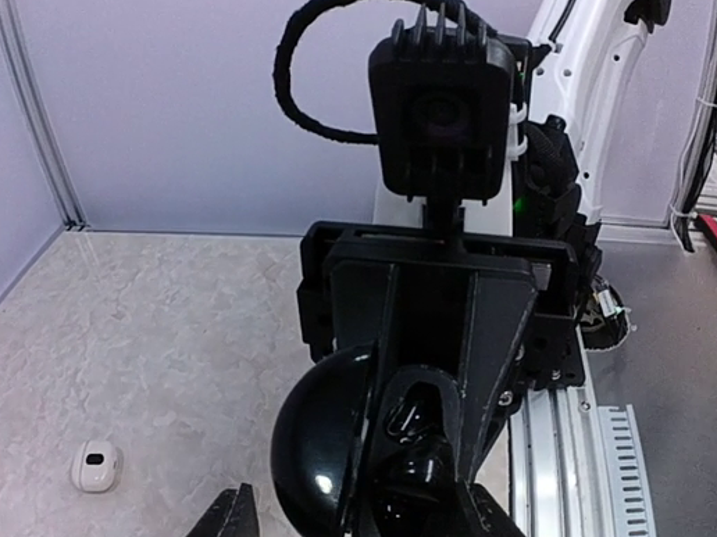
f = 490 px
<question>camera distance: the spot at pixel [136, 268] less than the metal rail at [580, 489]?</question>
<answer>no</answer>
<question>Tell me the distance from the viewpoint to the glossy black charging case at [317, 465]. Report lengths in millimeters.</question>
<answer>Close to 86mm.</answer>
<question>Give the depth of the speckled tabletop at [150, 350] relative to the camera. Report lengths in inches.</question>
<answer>Roughly 20.8in from the viewpoint.</answer>
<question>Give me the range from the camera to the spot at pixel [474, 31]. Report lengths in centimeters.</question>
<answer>Estimated at 10.9cm.</answer>
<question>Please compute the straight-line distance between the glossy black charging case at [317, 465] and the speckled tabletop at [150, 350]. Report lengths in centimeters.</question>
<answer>I'd say 50.2cm.</answer>
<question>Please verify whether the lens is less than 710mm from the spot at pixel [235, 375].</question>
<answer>yes</answer>
